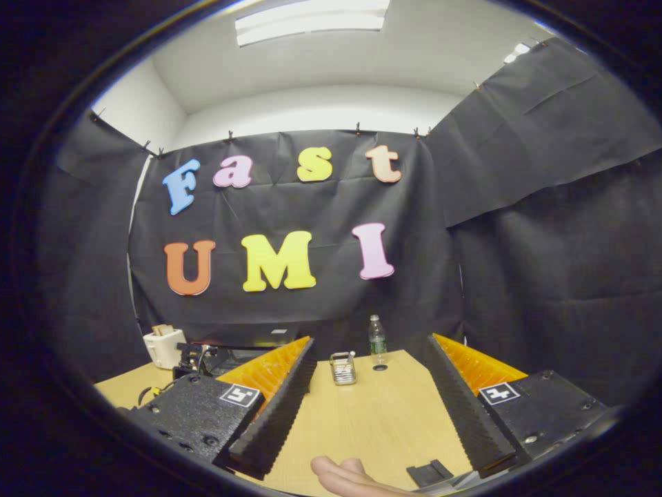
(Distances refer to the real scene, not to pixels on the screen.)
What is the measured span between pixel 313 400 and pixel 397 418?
0.25 meters

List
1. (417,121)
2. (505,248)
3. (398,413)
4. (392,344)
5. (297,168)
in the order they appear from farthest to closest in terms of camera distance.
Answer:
1. (417,121)
2. (297,168)
3. (392,344)
4. (505,248)
5. (398,413)

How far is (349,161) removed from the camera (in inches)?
47.91

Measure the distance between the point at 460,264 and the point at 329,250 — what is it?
710 mm

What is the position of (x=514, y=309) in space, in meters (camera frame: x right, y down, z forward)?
(0.751, 0.291, 0.654)

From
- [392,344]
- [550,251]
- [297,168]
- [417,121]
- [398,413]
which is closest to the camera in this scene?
[398,413]

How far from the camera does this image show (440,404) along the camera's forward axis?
1.257ft

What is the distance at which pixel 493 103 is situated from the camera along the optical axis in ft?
1.93

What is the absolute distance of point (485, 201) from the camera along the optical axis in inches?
31.67

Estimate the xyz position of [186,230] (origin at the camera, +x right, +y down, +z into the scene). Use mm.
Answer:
(-808, -113, 1037)

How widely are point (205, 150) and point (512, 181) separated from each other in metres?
1.66

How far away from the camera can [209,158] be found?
1.12 meters

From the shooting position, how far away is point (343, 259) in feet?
3.56

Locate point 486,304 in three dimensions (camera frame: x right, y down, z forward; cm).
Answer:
(73.1, 30.7, 83.6)

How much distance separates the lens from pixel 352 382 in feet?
1.99

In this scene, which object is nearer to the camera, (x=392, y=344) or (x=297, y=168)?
(x=392, y=344)

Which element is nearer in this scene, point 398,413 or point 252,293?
point 398,413

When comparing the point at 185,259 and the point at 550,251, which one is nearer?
the point at 550,251

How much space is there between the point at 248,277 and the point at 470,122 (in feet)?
4.69

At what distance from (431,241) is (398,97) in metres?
1.44

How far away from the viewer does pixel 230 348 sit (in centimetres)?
54.7

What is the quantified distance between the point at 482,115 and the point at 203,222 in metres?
1.54

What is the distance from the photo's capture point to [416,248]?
1.11 metres
